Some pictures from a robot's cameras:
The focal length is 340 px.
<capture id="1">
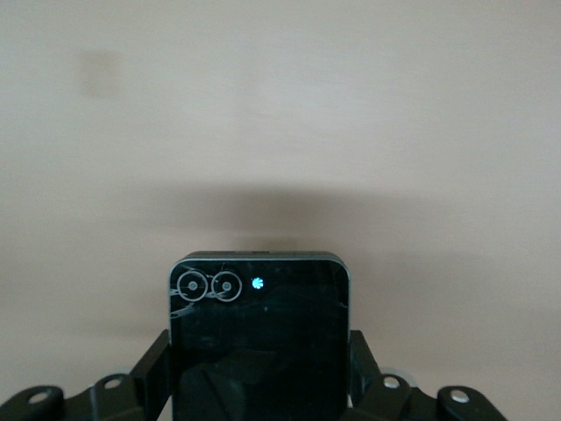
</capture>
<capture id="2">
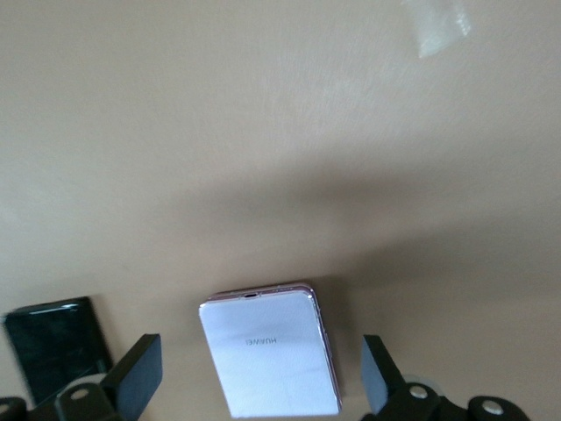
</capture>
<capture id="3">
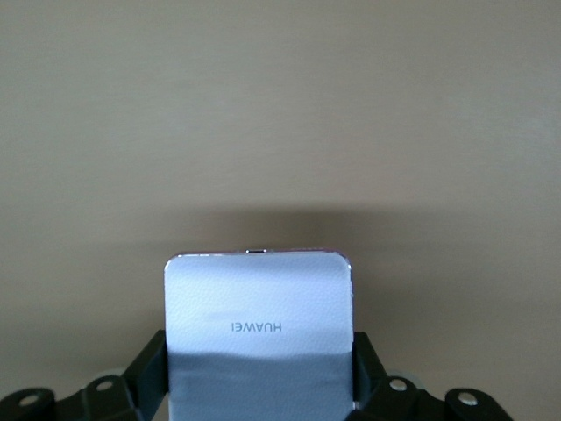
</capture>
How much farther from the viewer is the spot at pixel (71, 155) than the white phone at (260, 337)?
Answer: 7.2 centimetres
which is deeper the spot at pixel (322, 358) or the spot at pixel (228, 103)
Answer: The spot at pixel (228, 103)
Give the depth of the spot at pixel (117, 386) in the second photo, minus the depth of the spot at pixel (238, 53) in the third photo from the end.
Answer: -9.9 centimetres
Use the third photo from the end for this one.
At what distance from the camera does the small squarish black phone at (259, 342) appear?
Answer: 12.9 centimetres
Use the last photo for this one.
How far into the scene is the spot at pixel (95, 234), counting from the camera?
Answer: 20.9 centimetres
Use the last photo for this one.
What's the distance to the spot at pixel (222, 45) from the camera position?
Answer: 19.8 centimetres
